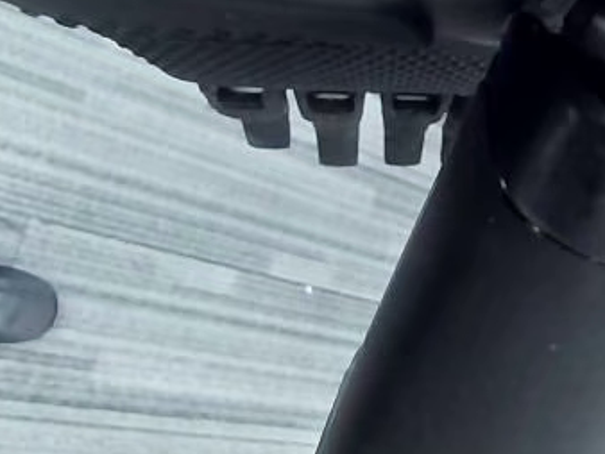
Which of the two, the surface at (231, 159) or the surface at (409, 68), is further from the camera? Use a full sentence.
=> Between the surface at (231, 159) and the surface at (409, 68), the greater distance from the camera belongs to the surface at (231, 159).
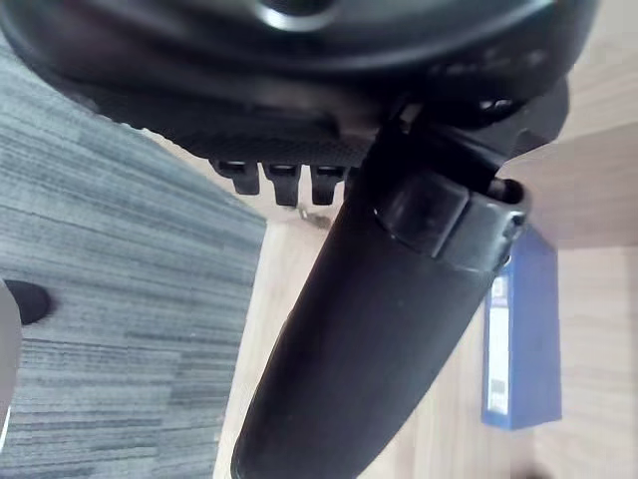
Which of the two, the surface at (132, 111) or the surface at (158, 208), is further from the camera? Use a full sentence.
=> Between the surface at (132, 111) and the surface at (158, 208), the greater distance from the camera belongs to the surface at (158, 208).
